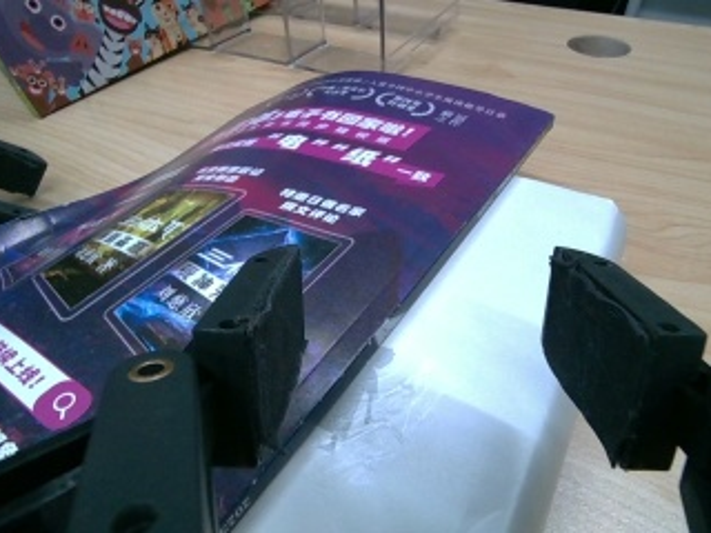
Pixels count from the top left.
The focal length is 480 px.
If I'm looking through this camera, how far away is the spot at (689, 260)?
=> Approximately 0.204 meters
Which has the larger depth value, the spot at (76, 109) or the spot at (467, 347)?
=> The spot at (76, 109)
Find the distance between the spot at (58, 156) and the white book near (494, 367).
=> Approximately 0.292 meters
